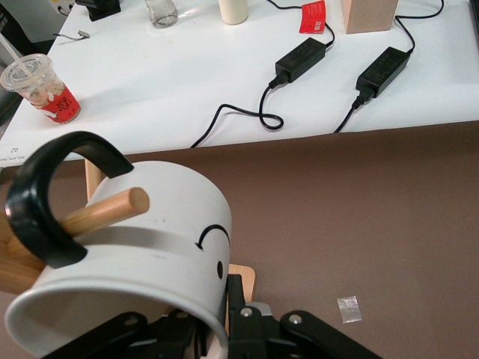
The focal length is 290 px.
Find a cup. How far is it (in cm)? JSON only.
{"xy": [40, 86], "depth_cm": 57.1}
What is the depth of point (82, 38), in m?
0.797
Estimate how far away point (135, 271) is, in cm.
10.6
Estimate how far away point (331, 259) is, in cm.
40.2
